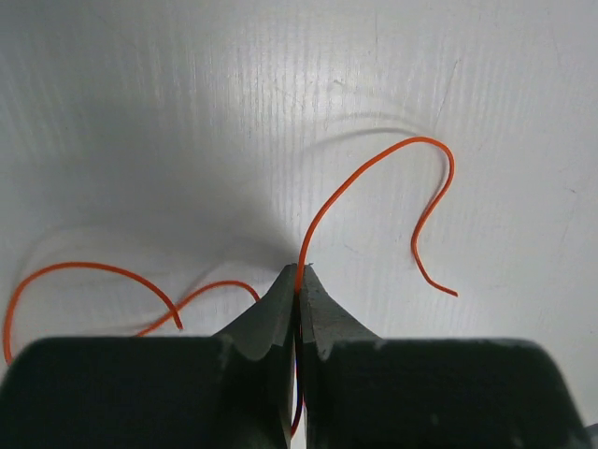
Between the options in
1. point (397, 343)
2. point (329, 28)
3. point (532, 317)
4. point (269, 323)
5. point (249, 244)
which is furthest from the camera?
point (532, 317)

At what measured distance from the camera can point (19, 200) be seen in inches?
4.53

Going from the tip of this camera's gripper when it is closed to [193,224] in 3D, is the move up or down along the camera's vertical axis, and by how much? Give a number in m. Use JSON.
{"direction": "up", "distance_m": 0.019}

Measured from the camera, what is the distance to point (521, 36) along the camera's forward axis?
0.14 m

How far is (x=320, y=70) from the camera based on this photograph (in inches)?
4.98

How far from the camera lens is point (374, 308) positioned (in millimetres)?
179

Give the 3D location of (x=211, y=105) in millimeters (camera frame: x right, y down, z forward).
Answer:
(-30, -41, 121)

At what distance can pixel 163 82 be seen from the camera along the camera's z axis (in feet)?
0.37

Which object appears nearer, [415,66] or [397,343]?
[397,343]

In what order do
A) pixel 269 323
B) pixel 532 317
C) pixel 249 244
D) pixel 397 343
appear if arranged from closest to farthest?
pixel 397 343, pixel 269 323, pixel 249 244, pixel 532 317

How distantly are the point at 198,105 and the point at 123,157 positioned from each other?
30 mm

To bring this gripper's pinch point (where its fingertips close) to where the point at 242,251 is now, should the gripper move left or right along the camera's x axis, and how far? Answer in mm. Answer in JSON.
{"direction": "left", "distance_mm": 22}

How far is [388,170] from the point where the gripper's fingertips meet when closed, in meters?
0.06

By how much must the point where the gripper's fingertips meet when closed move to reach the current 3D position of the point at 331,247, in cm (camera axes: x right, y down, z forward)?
(1.4, -1.0, 0.8)

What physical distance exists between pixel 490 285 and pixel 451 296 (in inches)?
0.96

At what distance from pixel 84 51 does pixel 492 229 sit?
0.600ft

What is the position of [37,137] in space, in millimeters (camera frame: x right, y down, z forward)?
(-80, -28, 110)

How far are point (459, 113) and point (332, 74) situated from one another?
0.06 metres

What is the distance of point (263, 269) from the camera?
0.498 ft

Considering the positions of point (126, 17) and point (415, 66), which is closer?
point (126, 17)

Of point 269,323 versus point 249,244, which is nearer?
point 269,323

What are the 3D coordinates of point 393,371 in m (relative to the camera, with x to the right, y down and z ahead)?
(0.008, 0.012, 0.031)

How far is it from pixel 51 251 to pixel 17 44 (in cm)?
6.3

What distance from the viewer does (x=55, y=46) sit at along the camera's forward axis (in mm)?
102

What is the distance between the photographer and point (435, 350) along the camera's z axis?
0.106ft

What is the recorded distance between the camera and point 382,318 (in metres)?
0.18
